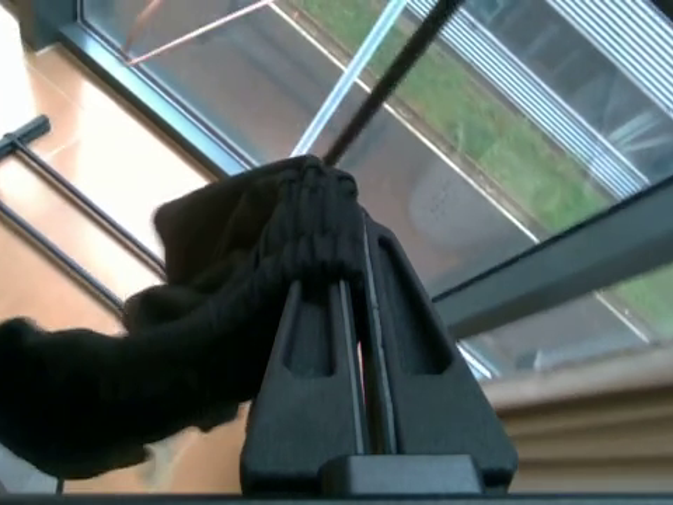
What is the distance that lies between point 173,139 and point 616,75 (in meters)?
1.215

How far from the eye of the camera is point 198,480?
1.099 m

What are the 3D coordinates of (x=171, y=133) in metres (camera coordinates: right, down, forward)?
(-0.541, -0.388, 1.464)

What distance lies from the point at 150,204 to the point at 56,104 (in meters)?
0.422

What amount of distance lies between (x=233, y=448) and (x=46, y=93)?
117.5 centimetres

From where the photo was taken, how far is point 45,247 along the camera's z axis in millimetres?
1150

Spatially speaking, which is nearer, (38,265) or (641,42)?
(641,42)

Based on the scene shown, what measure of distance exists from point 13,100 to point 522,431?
1772 millimetres

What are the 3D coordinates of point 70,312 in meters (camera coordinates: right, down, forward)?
(-0.676, 0.152, 1.117)

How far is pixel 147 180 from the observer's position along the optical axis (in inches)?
53.52

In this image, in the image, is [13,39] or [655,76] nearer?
[655,76]

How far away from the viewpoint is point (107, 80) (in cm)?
144.1

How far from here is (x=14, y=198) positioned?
3.822 feet

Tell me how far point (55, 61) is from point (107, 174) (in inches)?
17.34

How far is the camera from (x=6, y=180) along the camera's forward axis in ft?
3.845

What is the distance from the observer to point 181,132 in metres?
1.458

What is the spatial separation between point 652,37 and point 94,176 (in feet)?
4.429

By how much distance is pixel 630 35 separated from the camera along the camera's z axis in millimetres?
812

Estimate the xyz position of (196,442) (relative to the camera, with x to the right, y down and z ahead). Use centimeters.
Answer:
(-35.5, 48.3, 113.2)

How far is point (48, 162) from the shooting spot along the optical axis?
1245 mm

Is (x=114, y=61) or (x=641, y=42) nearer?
(x=641, y=42)
